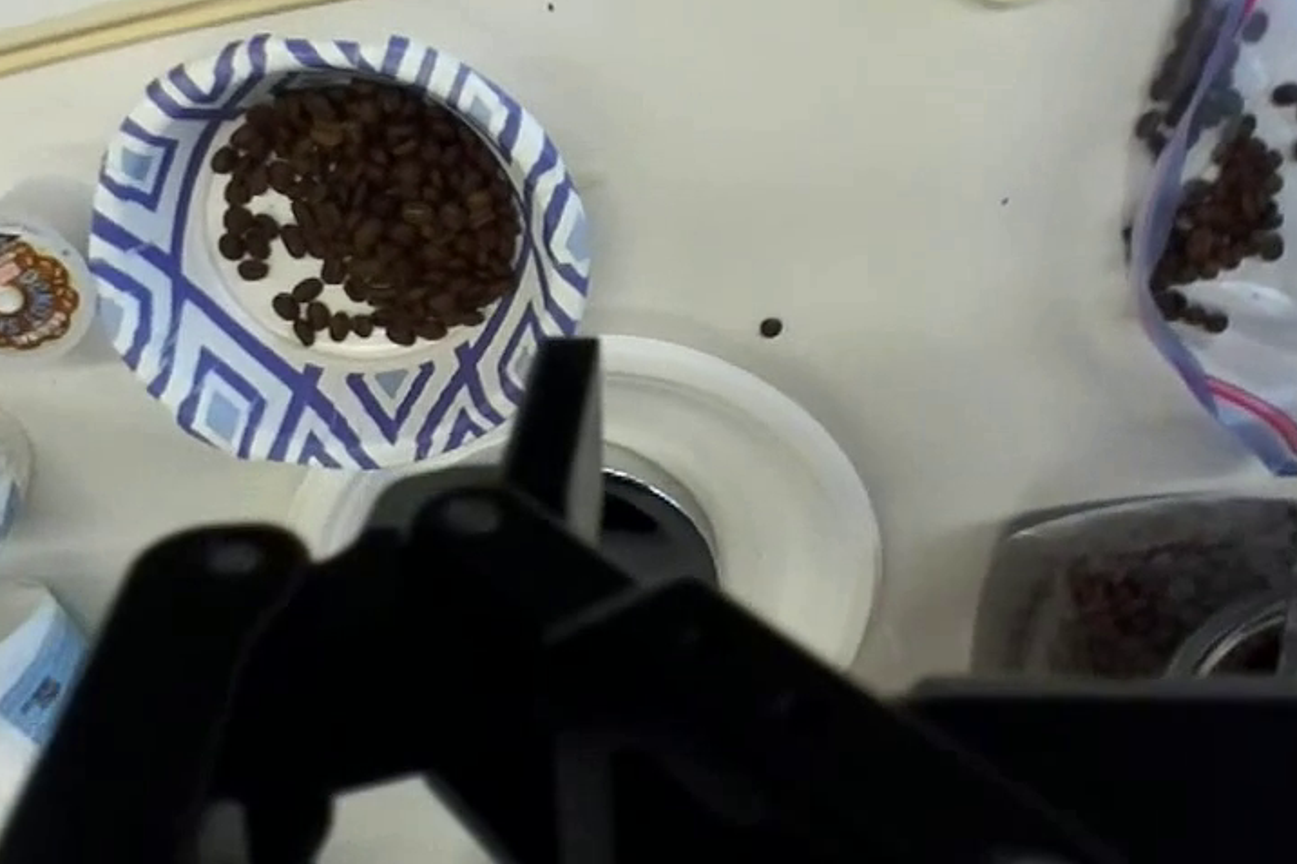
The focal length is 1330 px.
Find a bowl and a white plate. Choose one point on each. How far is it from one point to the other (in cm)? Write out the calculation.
Bowl: at (368, 404), depth ≈ 45.4 cm
White plate: at (754, 459), depth ≈ 48.7 cm
Gap in the image plane ≈ 13.5 cm
Depth gap = 48.7 - 45.4 = 3.3 cm
Total distance = sqrt(gap in the image plane^2 + depth gap^2) = sqrt(13.5^2 + 3.3^2) = 13.9 cm
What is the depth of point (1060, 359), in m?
0.493
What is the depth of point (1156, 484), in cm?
52.3
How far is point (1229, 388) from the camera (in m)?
0.495
